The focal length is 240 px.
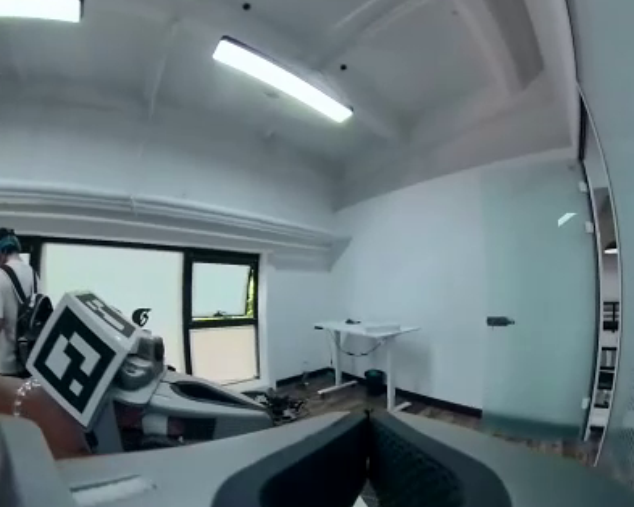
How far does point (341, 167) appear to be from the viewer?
3.62 metres

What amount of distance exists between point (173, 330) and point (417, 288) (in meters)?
2.74

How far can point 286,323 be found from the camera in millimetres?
3145

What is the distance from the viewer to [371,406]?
217.0cm

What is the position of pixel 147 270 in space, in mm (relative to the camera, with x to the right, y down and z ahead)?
(-1904, 134, 2588)

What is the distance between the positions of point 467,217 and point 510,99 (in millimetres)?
1317

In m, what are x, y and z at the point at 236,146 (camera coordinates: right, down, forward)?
(-0.961, -1.254, 2.846)

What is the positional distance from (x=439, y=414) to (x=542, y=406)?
3.136 feet

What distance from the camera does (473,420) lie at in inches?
61.01

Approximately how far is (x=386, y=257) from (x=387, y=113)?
163.6 cm

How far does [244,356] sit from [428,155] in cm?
329.3

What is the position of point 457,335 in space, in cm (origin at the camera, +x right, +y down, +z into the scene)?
(126.2, 72.6, 188.6)

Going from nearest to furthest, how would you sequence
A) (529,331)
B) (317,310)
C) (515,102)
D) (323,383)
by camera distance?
(529,331) → (515,102) → (323,383) → (317,310)

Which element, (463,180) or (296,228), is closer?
(463,180)

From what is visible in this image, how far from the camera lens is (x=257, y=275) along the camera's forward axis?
10.620ft

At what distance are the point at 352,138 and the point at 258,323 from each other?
2.66 meters

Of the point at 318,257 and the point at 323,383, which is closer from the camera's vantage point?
the point at 323,383

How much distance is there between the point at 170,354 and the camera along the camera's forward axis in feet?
8.41

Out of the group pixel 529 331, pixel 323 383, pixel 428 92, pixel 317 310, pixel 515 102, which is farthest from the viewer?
pixel 317 310

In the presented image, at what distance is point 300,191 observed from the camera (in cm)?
330.5

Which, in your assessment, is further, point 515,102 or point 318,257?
point 318,257

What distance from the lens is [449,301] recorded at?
200.7cm

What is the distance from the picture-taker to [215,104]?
2.51 meters
